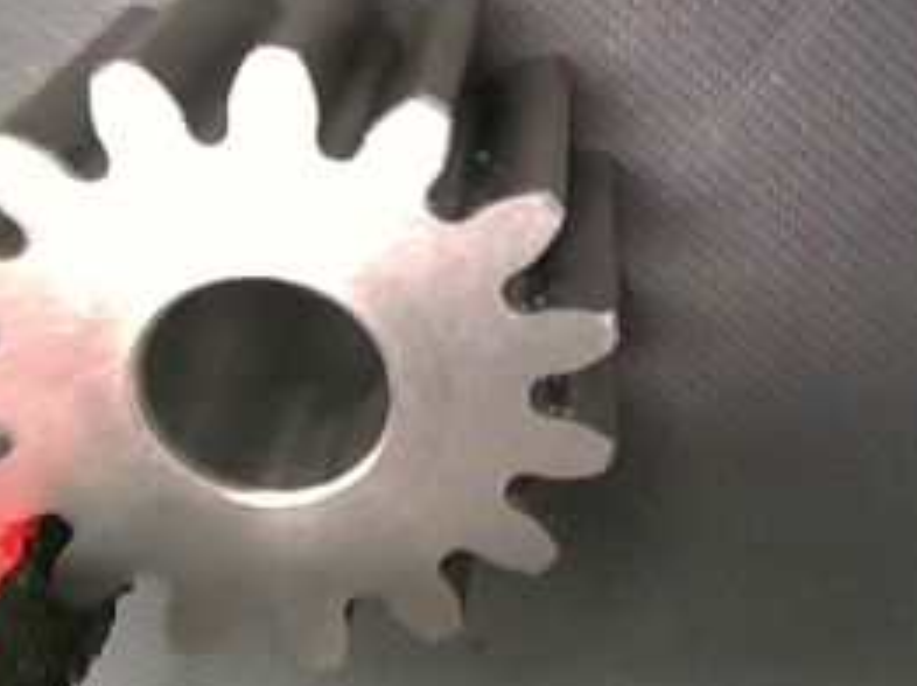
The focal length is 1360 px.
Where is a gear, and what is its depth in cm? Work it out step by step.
Location: (162, 369)
Opposite edges: (74, 60), (514, 568)
Apparent size = √((514 − 74)² + (568 − 60)²) = 672 px
Physical size ≈ 4.1 cm
Depth = focal length × physical size ÷ apparent size = 1360 × 4.1 ÷ 672 = 8.3 cm
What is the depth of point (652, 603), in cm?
11.5
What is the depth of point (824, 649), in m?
0.117
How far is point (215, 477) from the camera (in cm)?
8.0
